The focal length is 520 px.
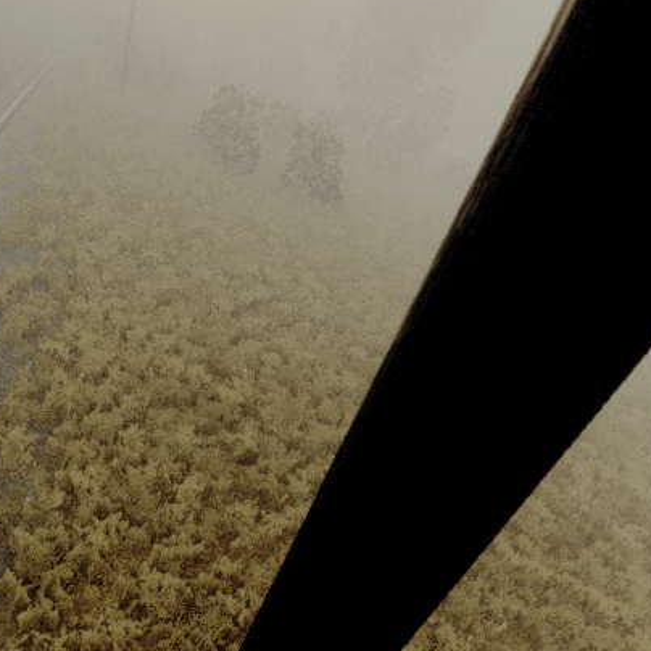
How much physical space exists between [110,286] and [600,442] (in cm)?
1275

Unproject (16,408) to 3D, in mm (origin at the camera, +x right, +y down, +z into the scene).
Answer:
(-4851, 1293, 7427)

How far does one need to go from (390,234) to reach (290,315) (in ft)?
39.1

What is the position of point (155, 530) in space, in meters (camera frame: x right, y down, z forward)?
(-2.56, 3.09, 7.14)

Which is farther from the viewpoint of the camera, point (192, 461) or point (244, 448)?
point (244, 448)

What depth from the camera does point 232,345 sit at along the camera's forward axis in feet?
41.5

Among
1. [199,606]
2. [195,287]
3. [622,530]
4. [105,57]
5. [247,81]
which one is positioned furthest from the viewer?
[247,81]

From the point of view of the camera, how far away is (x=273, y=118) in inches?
1353

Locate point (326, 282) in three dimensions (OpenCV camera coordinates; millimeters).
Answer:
(-92, -1238, 16592)

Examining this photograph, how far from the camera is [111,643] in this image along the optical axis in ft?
17.7

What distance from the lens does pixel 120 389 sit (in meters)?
9.19

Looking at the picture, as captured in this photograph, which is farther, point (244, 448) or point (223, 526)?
point (244, 448)

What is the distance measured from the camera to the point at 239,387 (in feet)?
34.9

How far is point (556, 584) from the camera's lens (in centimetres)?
917

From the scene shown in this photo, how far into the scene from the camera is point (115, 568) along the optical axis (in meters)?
6.44

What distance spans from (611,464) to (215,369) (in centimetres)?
977

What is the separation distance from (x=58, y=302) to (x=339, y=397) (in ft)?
22.1

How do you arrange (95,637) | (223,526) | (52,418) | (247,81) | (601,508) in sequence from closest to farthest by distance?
(95,637) < (223,526) < (52,418) < (601,508) < (247,81)

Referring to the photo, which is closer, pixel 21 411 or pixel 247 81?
pixel 21 411

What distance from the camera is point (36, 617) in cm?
532

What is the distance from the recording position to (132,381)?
9.48 m
